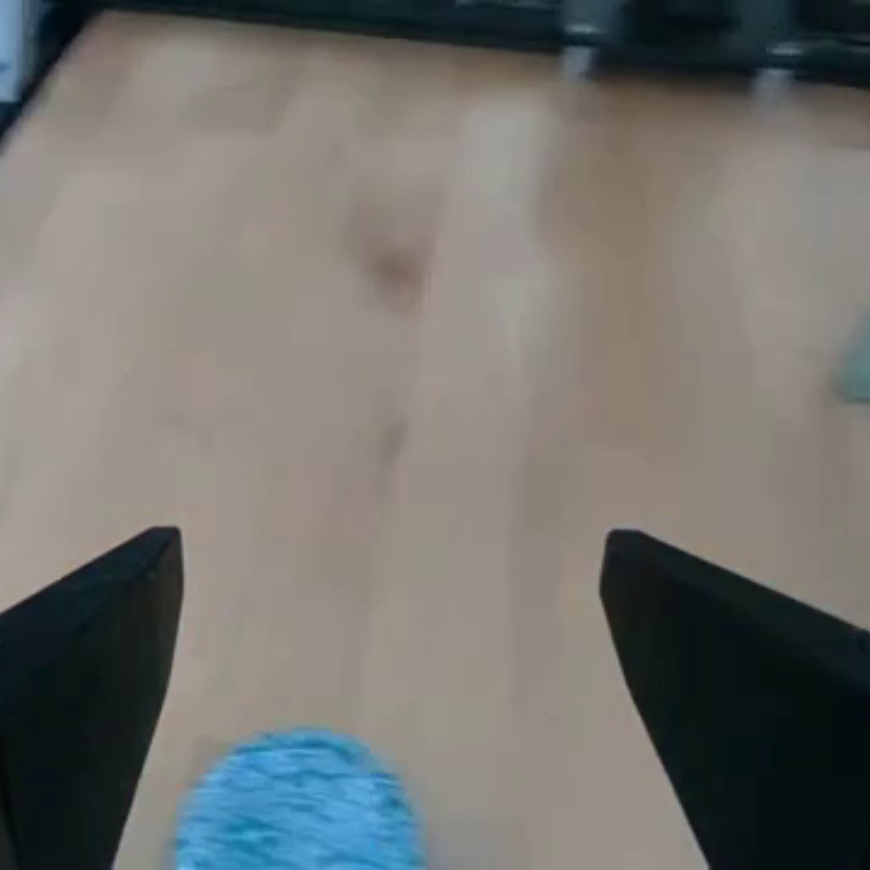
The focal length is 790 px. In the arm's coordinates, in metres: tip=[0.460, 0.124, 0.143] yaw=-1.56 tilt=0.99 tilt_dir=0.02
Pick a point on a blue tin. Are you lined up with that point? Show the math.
Blue tin: pixel (293, 813)
Going straight down, the gripper lands at: (376, 765)
Gap right in the picture ≈ -0.021 m
Gap up in the picture ≈ -0.011 m
Picture right, in the arm's axes = (cos(yaw), sin(yaw)) = (cos(-1.56), sin(-1.56)) = (0.011, -1.000)
Picture up, in the arm's axes = (-sin(yaw), cos(yaw)) = (1.000, 0.011)
Move = gap right × picture right + gap up × picture up = -0.021 × (0.011, -1.000) + (-0.011) × (1.000, 0.011) = (-0.011, 0.021) m
Target = tip + move = (0.460, 0.124) + (-0.011, 0.021) = (0.449, 0.145) m
Distance to move = √((-0.011)² + 0.021²) = 0.024 m
Lined up (within 0.02 m)? 0.024 ≥ 0.02, so no
